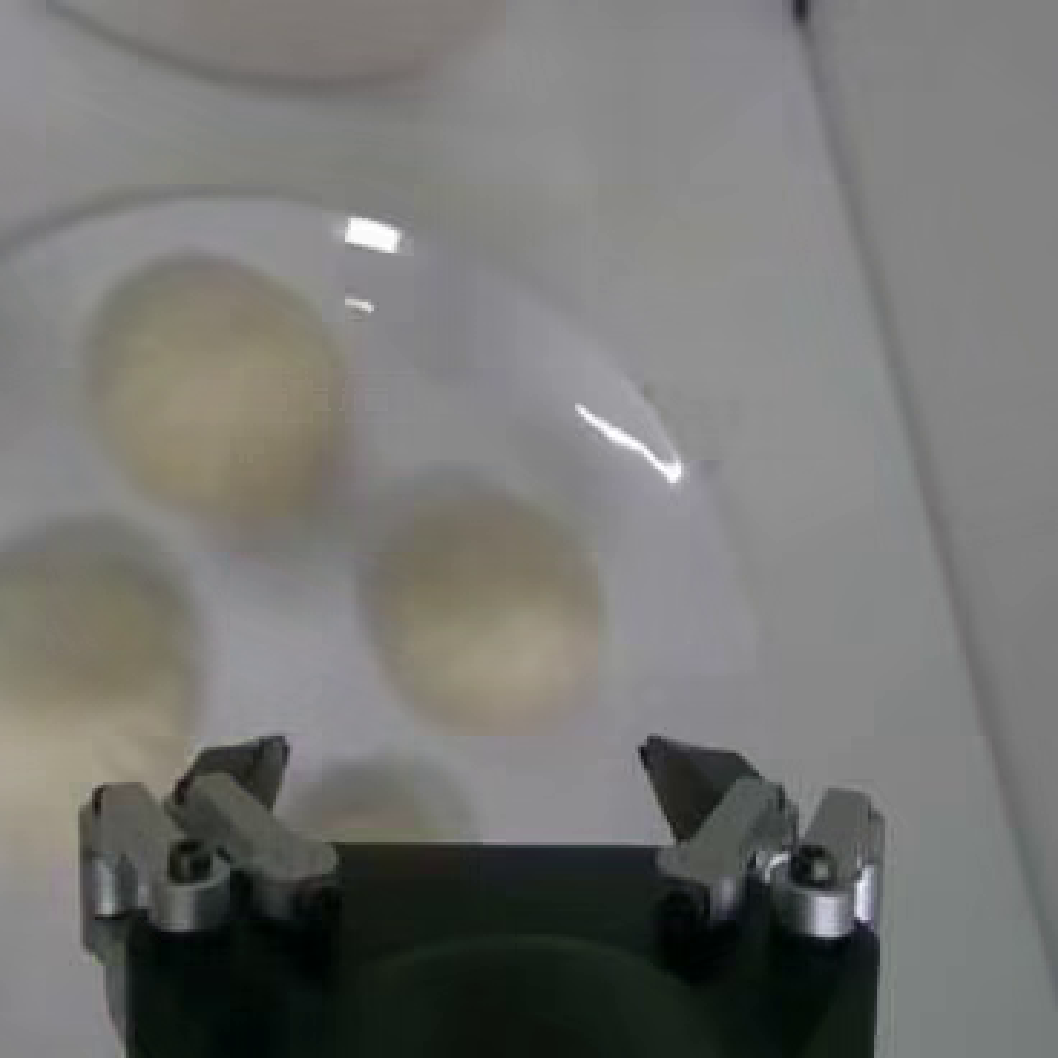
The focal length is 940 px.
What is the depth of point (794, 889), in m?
0.148
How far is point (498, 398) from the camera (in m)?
0.335
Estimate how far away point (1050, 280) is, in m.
0.376
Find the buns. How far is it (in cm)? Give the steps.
Position in the image: (481, 596)
Edges: (400, 528), (573, 701)
Size in the image = √((573 − 400)² + (701 − 528)²) = 245 px
Real size ≈ 8.4 cm
Distance = focal length × real size / size in the image = 940 × 8.4 / 245 = 32.2 cm
